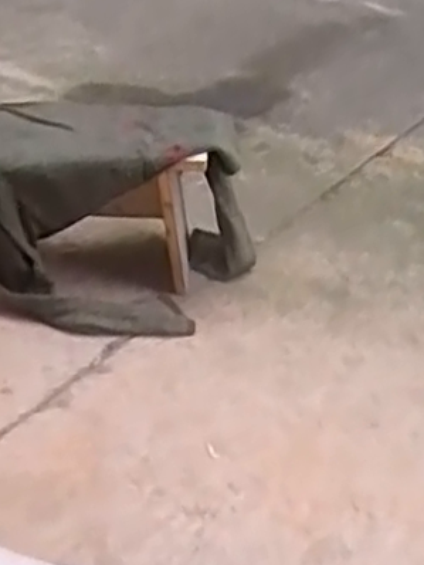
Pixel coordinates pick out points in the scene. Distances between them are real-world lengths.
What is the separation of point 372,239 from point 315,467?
1.957ft

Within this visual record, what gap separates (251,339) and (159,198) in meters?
0.241

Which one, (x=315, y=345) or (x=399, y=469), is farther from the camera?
(x=315, y=345)

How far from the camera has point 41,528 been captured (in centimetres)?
102.1

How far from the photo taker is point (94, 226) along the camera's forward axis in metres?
1.529

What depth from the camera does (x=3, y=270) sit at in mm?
1340

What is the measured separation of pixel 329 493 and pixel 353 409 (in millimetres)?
167

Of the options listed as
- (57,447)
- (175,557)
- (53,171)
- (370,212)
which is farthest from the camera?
(370,212)

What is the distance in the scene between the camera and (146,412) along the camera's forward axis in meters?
1.194

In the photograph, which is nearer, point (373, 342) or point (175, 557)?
point (175, 557)

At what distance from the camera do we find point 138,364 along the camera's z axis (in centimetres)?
127.5

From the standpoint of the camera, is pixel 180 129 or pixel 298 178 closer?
pixel 180 129

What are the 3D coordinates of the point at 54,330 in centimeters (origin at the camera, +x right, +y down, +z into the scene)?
(-22.3, 6.7, 130.3)

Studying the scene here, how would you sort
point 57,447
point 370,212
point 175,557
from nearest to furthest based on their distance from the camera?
point 175,557 → point 57,447 → point 370,212

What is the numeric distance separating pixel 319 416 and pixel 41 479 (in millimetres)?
371

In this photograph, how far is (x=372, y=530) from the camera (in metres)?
1.038

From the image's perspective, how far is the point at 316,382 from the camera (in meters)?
1.267

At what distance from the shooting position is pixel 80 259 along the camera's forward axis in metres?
1.516

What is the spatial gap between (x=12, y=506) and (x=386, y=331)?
0.608m

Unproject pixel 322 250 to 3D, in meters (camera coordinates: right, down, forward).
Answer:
(0.182, -0.052, 1.558)

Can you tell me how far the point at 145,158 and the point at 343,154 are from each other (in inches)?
26.54

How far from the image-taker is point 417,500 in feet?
3.563

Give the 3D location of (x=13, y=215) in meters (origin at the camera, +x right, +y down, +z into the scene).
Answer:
(-0.284, -0.097, 1.322)
